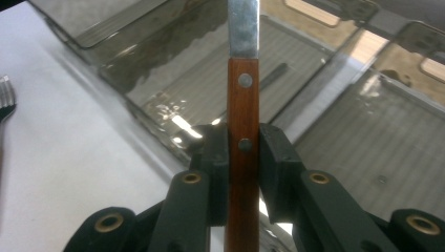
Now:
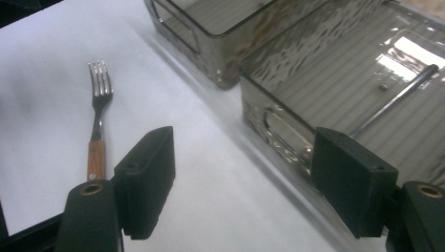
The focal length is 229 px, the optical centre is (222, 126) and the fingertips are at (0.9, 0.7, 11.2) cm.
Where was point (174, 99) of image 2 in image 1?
[74, 105]
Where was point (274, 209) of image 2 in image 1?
[148, 186]
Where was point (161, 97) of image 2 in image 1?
[62, 104]
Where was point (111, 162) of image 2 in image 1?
[9, 165]
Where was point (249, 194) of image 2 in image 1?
[128, 177]
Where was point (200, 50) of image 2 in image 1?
[89, 62]
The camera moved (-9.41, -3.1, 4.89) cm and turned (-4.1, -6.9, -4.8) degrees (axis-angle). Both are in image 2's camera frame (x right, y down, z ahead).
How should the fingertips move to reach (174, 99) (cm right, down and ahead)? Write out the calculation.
Match in image 1: (74, 105)
Lens distortion: small
Without the rotation = (74, 105) rotated by (4.1, 6.9, 4.8) degrees = (112, 80)
Shift in x = 112 - 174 = -62 px
Pixels from centre = 112 - 222 = -110 px
Depth = (focal length * move right - pixels from centre * move ahead) / shift = (229 * (-9.41) - (-110) * 4.89) / (-62) = (-2154.89 - (-537.9)) / (-62) = -1616.99 / (-62) = 26.1 cm
Right of the camera = (x - centre x) * depth / focal length = (174 - 222) * 26.1 / 229 = -5.5 cm
Down from the camera = (y - centre y) * depth / focal length = (99 - 126) * 26.1 / 229 = -3.1 cm
From the fingertips = (right, down, depth) - fingertips = (-5.5, -3.1, 26.1) - (0.9, 0.7, 11.2) = (-6.4, -3.8, 14.9) cm
Between the fingers? no
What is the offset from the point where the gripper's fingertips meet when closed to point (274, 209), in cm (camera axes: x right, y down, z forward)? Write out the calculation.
Match in image 1: (148, 186)
Lens distortion: small
Without the rotation = (148, 186) rotated by (4.1, 6.9, 4.8) degrees = (174, 162)
Shift in x = 174 - 274 = -100 px
Pixels from centre = 174 - 222 = -48 px
Depth = (focal length * move right - pixels from centre * move ahead) / shift = (229 * (-9.41) - (-48) * 4.89) / (-100) = (-2154.89 - (-234.72)) / (-100) = -1920.17 / (-100) = 19.2 cm
Right of the camera = (x - centre x) * depth / focal length = (274 - 222) * 19.2 / 229 = 4.4 cm
Down from the camera = (y - centre y) * depth / focal length = (209 - 126) * 19.2 / 229 = 7.0 cm
From the fingertips = (right, down, depth) - fingertips = (4.4, 7.0, 19.2) - (0.9, 0.7, 11.2) = (3.5, 6.3, 8.0) cm
Between the fingers? no
